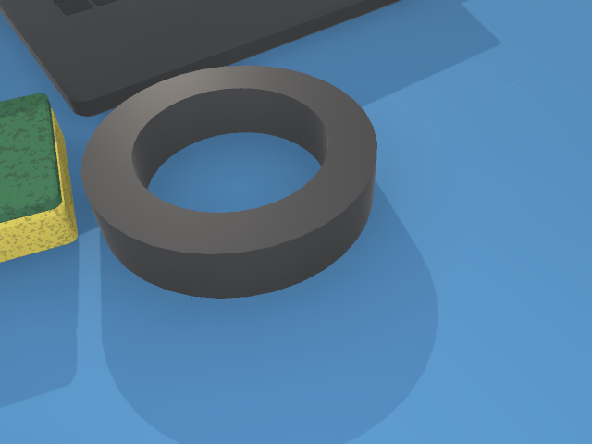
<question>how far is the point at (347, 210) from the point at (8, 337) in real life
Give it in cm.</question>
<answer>12.2 centimeters</answer>
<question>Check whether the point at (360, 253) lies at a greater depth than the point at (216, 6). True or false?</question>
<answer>False</answer>
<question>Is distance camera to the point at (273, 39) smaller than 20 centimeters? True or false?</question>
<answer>False</answer>
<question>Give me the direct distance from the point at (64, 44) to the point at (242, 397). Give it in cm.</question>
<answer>22.3 centimeters</answer>
